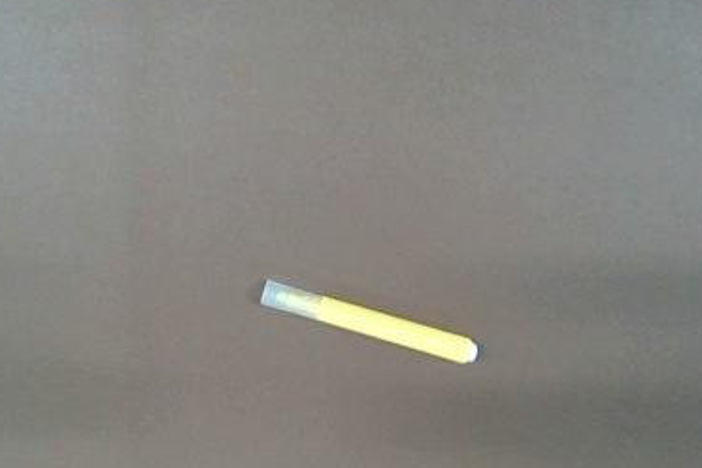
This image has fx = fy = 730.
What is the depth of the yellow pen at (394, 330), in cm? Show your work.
Actual size ≈ 13.4 cm
Endpoints: (260, 290), (477, 355)
Size in the image = √((477 - 260)² + (355 - 290)²) = 227 px
Depth = focal length · actual size / size in the image = 730 · 13.4 / 227 = 43.1 cm
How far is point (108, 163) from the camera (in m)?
0.434
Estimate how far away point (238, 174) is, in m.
0.429
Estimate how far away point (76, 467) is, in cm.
47.2
